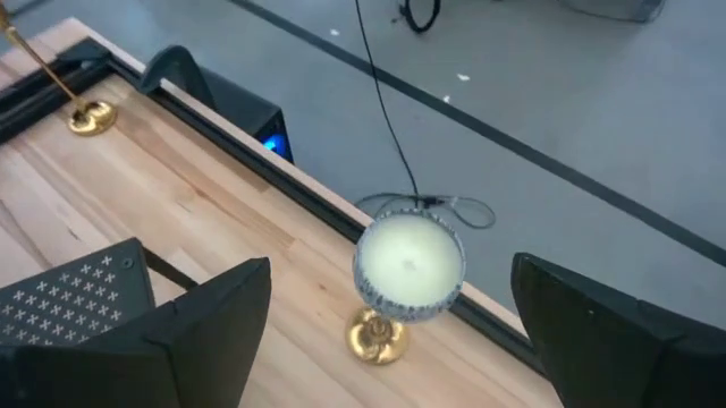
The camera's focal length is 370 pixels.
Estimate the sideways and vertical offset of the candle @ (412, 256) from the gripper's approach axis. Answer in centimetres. 1.8 to the right and 4.1 down
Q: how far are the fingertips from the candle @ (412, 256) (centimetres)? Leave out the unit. 9.4
